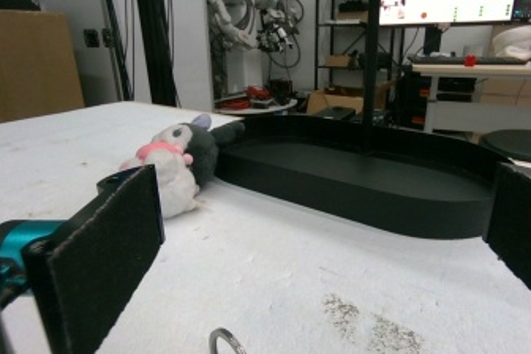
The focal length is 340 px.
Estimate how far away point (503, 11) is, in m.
1.476
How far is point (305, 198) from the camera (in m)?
0.276
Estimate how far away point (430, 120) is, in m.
1.762
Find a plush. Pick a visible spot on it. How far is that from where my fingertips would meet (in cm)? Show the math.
Where the fingertips would meet: at (313, 183), depth ≈ 11.2 cm
Plush: at (182, 149), depth ≈ 28.0 cm
Forward = object depth − fingertip depth = 28.0 − 11.2 = 16.8 cm
Right of the fingertips ≈ -9.3 cm
Down from the fingertips ≈ -1.8 cm
Straight-line distance = √(forward² + right² + down²) = √(16.8² + (-9.3)² + (-1.8)²) = 19.3 cm
